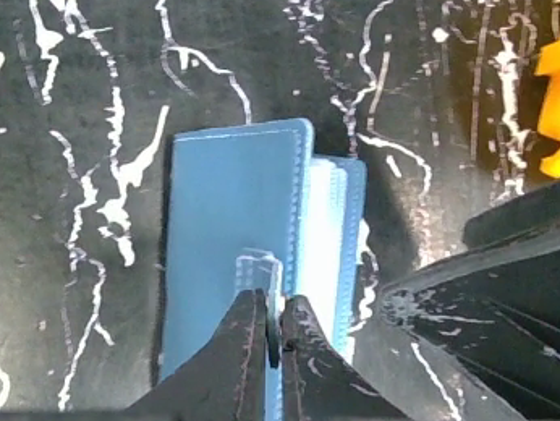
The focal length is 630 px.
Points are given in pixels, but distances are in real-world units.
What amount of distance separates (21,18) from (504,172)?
21.9cm

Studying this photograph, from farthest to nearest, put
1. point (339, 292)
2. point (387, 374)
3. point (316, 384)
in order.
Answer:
point (387, 374)
point (339, 292)
point (316, 384)

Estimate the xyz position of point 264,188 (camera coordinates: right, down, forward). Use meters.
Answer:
(-0.005, -0.007, 0.199)

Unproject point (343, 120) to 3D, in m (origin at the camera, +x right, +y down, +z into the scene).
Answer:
(0.028, -0.039, 0.276)

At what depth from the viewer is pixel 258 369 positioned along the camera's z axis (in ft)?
0.32

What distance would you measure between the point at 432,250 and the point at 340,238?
53mm

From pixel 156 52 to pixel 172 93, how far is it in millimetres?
17

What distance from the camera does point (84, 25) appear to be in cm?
24.5

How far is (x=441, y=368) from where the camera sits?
288 millimetres

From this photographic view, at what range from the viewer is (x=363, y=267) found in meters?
0.28

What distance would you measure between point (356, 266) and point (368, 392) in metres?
0.19

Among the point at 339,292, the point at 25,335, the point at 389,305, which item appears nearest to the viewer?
the point at 389,305

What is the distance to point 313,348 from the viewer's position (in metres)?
0.10

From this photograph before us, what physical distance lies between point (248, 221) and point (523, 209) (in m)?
0.09

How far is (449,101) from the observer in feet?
0.95

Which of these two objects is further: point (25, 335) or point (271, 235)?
point (25, 335)

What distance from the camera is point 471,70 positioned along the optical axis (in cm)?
29.4

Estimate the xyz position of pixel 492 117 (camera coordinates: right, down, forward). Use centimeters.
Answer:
(10.0, -4.4, 29.7)

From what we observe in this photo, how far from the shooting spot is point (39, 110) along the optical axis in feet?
0.79

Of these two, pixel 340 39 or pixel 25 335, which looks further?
pixel 340 39

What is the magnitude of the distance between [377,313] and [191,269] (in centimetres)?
9.2

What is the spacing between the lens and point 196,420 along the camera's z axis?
2.98 inches
